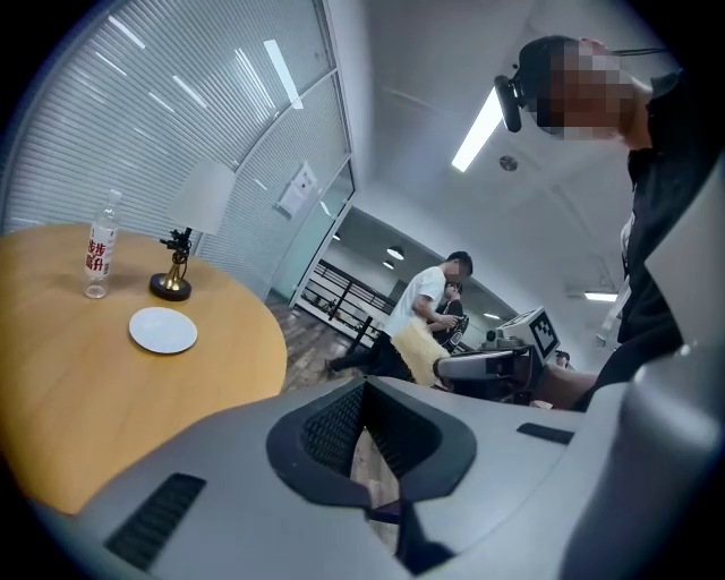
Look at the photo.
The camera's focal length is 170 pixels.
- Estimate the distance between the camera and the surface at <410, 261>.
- approximately 345 cm
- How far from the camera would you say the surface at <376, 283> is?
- approximately 360 cm
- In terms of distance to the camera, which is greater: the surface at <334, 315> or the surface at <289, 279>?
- the surface at <334, 315>
